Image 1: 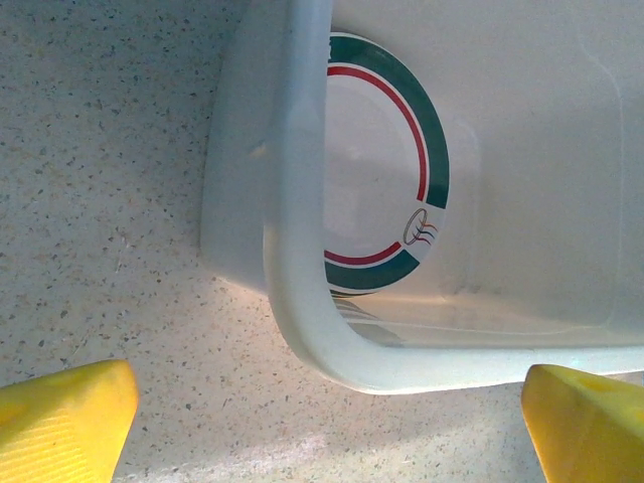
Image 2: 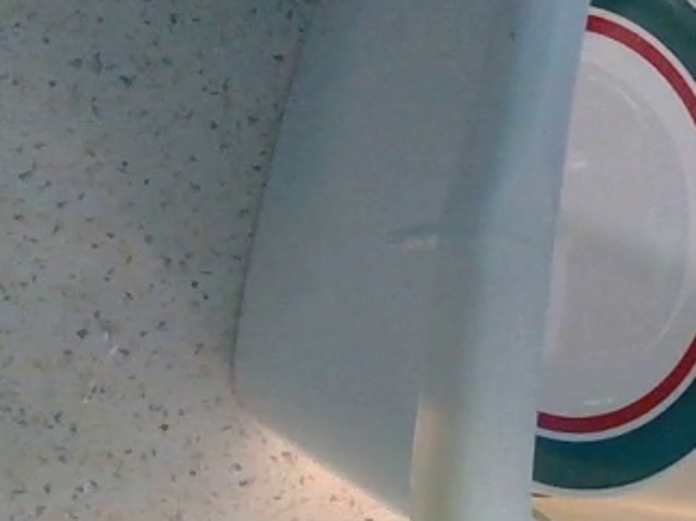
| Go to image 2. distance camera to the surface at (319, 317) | 20.6cm |
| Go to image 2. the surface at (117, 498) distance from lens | 26.2cm |
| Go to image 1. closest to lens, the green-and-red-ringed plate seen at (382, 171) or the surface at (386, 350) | the surface at (386, 350) |
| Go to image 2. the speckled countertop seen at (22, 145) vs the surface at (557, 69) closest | the surface at (557, 69) |
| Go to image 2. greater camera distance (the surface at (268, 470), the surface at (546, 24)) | the surface at (268, 470) |
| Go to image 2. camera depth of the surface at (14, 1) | 25.6cm |
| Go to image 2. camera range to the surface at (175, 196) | 27.3cm |
